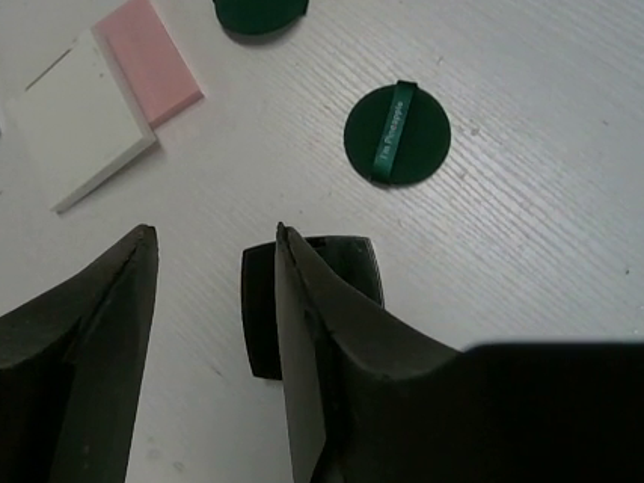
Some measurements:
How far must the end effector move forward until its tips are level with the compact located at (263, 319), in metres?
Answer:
0.045 m
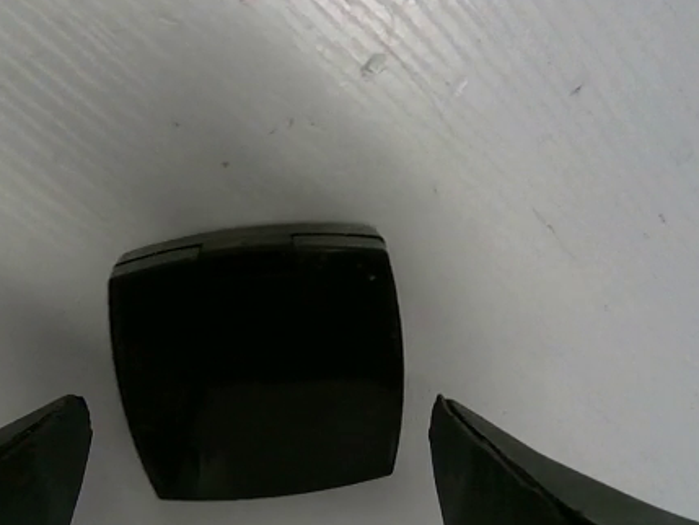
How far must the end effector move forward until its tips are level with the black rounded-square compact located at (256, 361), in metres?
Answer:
0.008 m
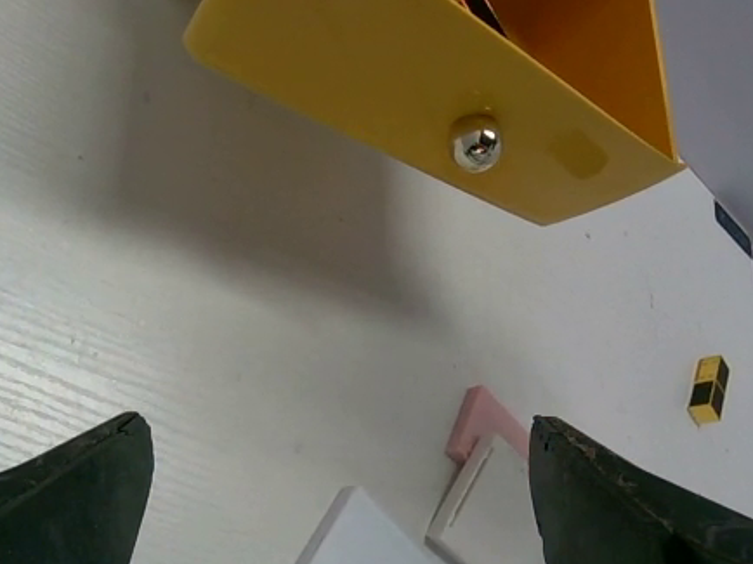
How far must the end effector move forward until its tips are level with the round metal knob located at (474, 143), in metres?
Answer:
0.155 m
